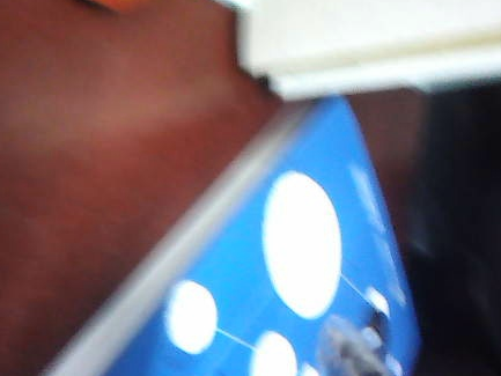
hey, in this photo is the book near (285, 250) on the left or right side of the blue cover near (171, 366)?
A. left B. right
B.
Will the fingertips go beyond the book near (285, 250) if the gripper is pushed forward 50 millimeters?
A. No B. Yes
A.
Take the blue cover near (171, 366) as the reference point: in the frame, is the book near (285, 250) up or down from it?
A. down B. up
B.
